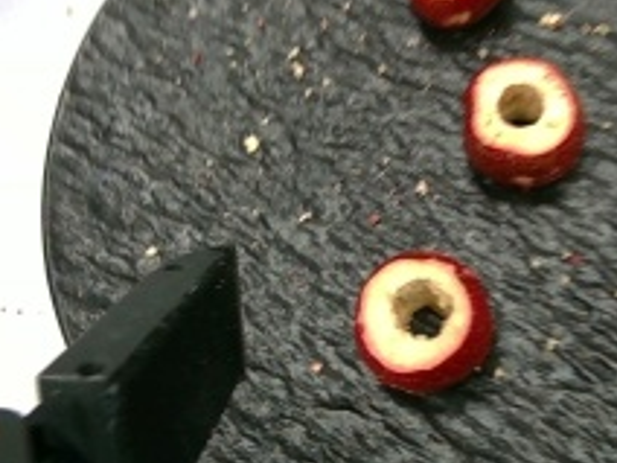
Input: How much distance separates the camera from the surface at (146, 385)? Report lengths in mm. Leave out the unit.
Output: 72
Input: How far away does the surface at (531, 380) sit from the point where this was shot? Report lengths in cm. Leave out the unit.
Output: 13.6
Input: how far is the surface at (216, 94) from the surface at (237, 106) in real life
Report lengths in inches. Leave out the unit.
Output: 0.3
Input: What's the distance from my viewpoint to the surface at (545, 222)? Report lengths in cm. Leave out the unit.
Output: 14.8
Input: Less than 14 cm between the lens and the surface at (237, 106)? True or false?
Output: False
